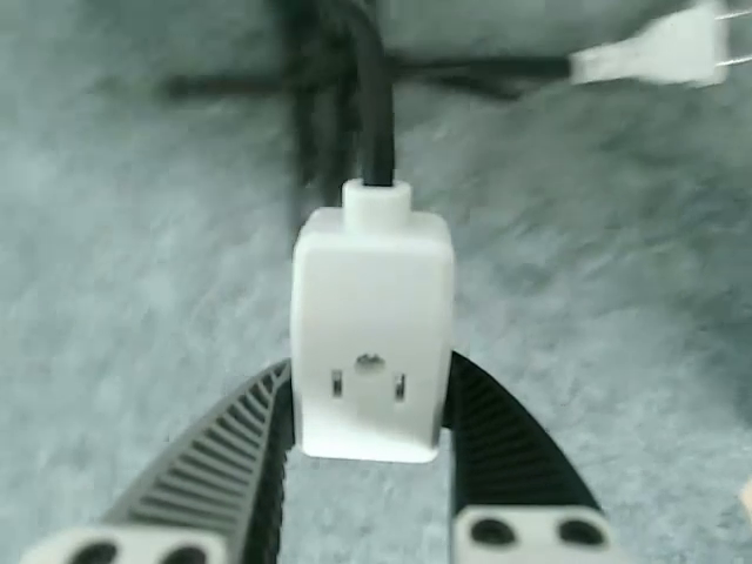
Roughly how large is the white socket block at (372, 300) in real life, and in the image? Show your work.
True span ≈ 5.7 cm
Opposite edges: (364, 460), (378, 189)
Apparent span = √((378 - 364)² + (460 - 189)²) = 271 px
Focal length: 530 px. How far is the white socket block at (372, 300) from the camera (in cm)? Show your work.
Distance = focal length × true span / apparent span = 530 × 5.7 / 271 = 11.1 cm
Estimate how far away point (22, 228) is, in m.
0.192
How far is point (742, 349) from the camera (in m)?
0.204
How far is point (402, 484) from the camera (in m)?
0.233
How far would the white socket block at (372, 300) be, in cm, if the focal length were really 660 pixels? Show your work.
Distance = focal length × true span / apparent span = 660 × 5.7 / 271 = 13.9 cm
